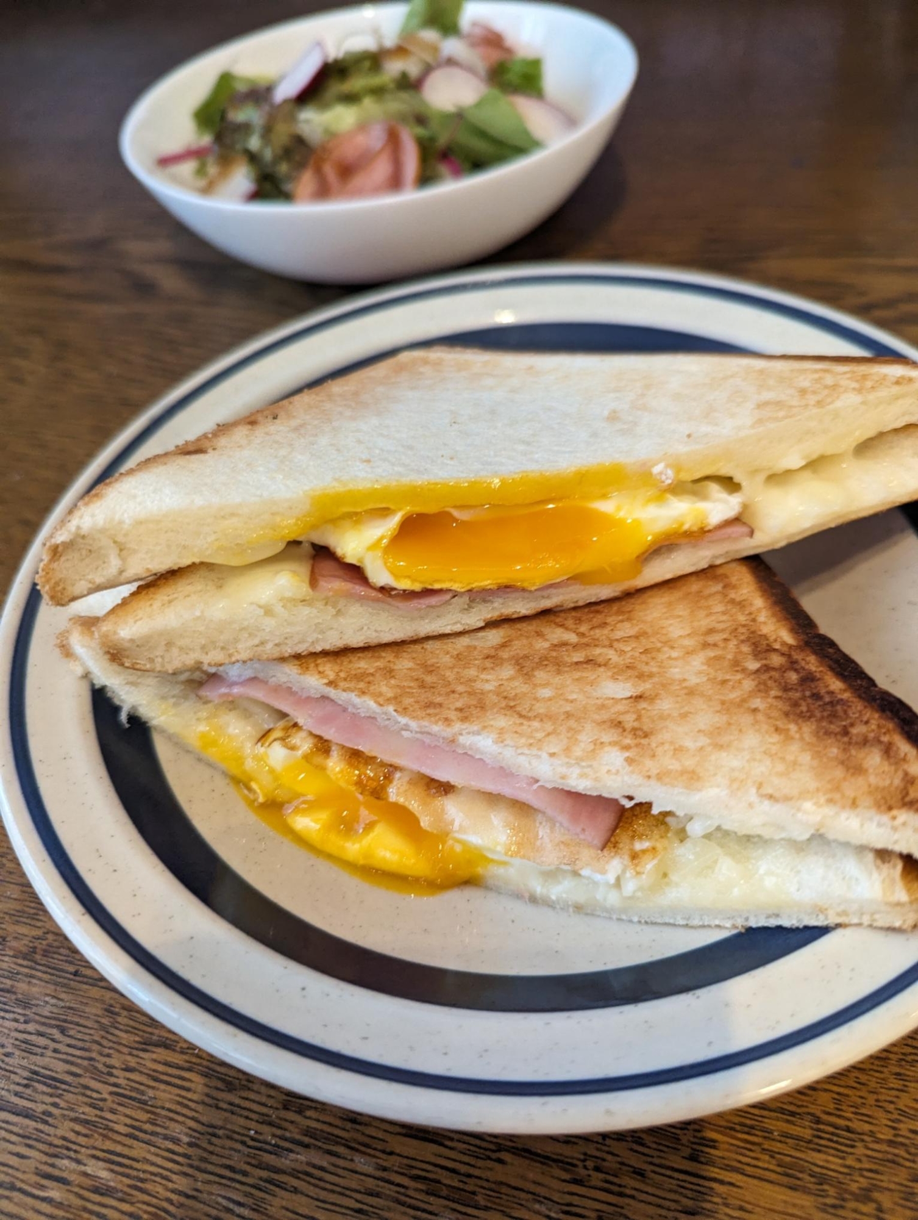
Figure out the length of the fried egg located at (524, 538). Measure in inches. Round it. Leave out the unit.
3
Checking: how far is the pink ham located at (426, 757) from the fried egg located at (524, 538) in inches? Round it. Leave out the unit.
2
